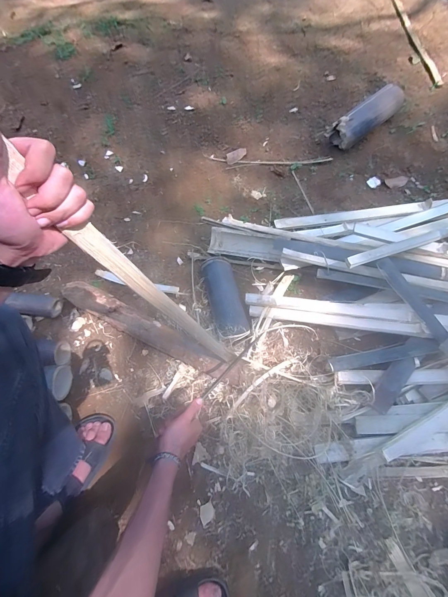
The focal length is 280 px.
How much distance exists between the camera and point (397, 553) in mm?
544

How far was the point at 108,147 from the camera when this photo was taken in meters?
1.10

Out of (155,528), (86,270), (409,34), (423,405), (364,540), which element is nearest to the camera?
(155,528)

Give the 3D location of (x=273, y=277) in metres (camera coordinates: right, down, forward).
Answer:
(0.151, -0.064, 0.833)

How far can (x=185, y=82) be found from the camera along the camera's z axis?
1286 millimetres

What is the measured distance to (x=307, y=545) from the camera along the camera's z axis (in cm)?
55.9

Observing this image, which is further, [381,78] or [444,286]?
[381,78]

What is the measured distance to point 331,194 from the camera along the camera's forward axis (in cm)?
98.0

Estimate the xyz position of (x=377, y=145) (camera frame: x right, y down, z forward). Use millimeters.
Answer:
(591, -587, 1061)

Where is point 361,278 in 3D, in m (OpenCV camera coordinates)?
(0.365, -0.052, 0.730)

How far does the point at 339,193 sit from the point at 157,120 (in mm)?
811

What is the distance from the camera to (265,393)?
0.67 metres

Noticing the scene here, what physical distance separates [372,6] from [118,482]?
2.40m

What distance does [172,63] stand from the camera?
52.26 inches

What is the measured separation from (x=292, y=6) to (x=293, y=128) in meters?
1.02

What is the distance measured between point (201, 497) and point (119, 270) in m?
0.53

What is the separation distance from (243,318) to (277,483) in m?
0.38

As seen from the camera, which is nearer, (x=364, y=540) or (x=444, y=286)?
(x=364, y=540)

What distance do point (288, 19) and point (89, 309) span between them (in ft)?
5.96

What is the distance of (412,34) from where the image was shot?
1367mm

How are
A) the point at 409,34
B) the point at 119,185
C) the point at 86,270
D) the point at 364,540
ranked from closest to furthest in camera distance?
the point at 364,540 < the point at 86,270 < the point at 119,185 < the point at 409,34

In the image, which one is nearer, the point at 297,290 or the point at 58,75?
the point at 297,290

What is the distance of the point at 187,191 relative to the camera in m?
1.01
